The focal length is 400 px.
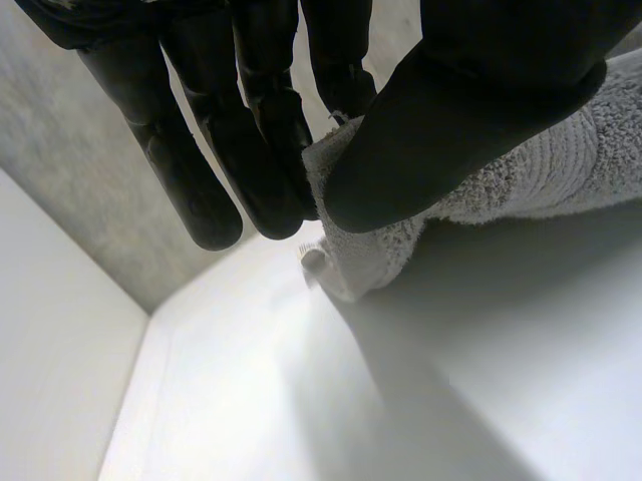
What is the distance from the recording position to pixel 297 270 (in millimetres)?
531

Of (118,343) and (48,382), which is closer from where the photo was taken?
(48,382)

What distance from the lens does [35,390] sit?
0.388m

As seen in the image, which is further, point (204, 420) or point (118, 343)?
point (118, 343)

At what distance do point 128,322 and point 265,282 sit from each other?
24.2 cm

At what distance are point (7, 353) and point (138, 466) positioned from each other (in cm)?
17.2

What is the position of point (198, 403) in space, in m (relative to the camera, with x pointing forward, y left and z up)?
(0.415, 0.131, -0.169)

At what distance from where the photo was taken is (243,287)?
58.0cm

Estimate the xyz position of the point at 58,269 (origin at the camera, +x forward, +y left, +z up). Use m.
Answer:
(0.545, 0.368, -0.035)

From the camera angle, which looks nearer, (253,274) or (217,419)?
(217,419)

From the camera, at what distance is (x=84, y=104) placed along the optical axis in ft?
1.925

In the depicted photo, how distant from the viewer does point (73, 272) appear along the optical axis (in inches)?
22.69

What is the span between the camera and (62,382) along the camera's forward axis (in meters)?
0.425

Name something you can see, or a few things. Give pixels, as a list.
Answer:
- terry cloth (521, 180)

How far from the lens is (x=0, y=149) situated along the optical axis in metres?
0.577

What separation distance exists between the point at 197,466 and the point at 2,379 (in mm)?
202

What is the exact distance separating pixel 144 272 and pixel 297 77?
1.385 ft

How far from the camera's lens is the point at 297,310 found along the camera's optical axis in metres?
0.456
